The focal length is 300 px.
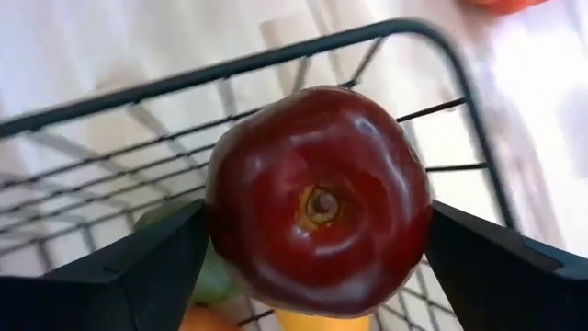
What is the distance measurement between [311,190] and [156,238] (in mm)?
42

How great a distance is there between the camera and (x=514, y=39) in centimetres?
25.4

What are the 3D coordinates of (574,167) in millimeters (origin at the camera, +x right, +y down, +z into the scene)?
(246, 4, 258)

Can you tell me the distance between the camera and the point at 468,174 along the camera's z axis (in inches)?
9.57

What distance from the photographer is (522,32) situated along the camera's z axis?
10.06 inches

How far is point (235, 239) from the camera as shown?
0.283ft

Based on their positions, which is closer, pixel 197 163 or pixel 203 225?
pixel 203 225

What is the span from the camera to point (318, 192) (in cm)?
8.4

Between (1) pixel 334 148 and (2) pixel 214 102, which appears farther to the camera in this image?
(2) pixel 214 102

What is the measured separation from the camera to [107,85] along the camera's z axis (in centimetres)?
20.3

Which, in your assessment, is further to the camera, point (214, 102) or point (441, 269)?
point (214, 102)

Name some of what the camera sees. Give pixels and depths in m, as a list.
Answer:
- dark red apple (317, 198): 0.084 m

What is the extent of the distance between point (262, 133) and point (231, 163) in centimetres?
1.2

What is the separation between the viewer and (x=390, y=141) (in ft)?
0.279

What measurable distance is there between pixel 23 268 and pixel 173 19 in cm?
19.2

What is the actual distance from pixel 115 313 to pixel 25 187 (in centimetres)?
19.5

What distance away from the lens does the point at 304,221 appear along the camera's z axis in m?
0.083

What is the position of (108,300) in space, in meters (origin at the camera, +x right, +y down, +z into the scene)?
(-0.034, 0.025, 0.055)
